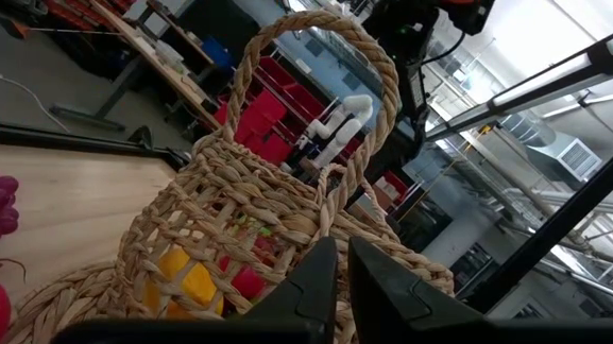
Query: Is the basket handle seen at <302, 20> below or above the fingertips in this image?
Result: In the image, the basket handle seen at <302, 20> is above the fingertips.
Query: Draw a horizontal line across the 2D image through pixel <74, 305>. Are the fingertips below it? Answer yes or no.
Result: No.
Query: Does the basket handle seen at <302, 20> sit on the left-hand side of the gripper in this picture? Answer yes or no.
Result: yes
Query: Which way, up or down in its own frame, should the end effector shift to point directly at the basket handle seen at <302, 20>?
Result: Move up.
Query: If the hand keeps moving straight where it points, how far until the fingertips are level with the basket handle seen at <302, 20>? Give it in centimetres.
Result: 13.4 centimetres ahead.
